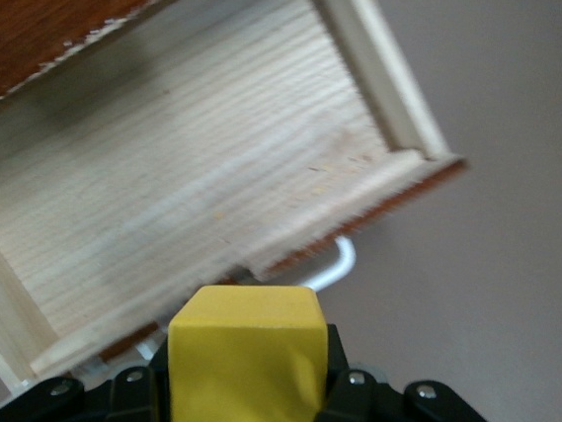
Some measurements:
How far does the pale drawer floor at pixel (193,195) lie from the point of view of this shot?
~284 mm

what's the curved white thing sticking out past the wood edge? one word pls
Handle

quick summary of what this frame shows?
A wrist-camera view looks down on an open, pale wooden drawer with a white handle, with a yellow piece and black gripper parts at the bottom edge.

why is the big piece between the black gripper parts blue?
It isn't blue, it's yellow.

